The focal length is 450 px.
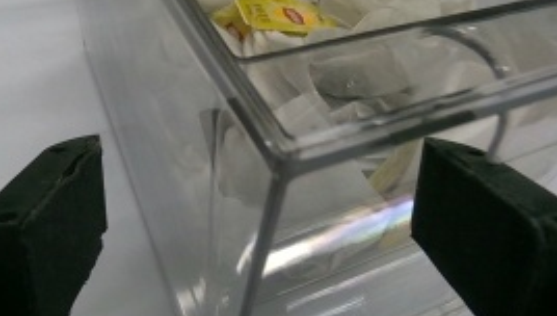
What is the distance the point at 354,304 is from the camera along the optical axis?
159mm

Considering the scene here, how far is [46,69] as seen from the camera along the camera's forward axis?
0.694 feet

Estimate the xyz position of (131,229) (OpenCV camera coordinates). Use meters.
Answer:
(-0.054, 0.027, 0.163)

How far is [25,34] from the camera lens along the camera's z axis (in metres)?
0.227

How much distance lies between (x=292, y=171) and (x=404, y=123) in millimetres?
14

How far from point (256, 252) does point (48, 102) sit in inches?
7.00

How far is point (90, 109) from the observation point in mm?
199

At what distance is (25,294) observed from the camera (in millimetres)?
61

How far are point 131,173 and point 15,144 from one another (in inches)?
2.24

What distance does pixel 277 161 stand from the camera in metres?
0.046

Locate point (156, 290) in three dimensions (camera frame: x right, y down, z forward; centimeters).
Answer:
(-4.1, 4.5, 15.0)

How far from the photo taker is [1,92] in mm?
197

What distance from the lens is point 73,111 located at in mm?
196

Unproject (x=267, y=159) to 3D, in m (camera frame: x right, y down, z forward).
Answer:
(-0.001, 0.000, 0.048)

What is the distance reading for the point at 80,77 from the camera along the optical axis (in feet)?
0.694

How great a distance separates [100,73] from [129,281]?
0.319ft

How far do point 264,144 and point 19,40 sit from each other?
232mm
